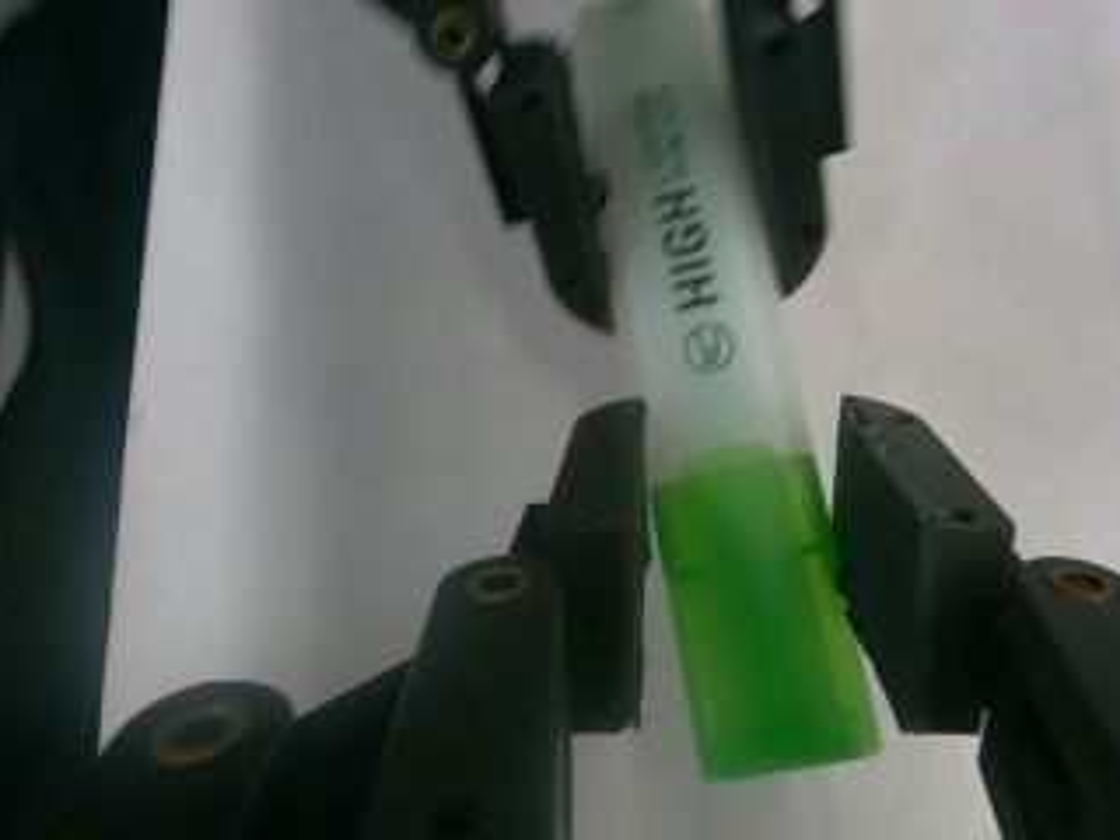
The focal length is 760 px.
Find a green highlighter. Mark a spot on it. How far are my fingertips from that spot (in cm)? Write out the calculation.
Where the fingertips would meet: pixel (734, 463), depth ≈ 11.2 cm
Green highlighter: pixel (771, 656), depth ≈ 8.2 cm
Ahead = object depth - fingertip depth = 8.2 - 11.2 = -3.0 cm
Right of the fingertips ≈ 0.2 cm
Down from the fingertips ≈ 1.9 cm
Total distance = sqrt(ahead^2 + right^2 + down^2) = sqrt((-3.0)^2 + 0.2^2 + 1.9^2) = 3.6 cm
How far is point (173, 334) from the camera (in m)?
0.151
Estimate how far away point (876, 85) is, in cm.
16.4
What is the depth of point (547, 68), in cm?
9.3
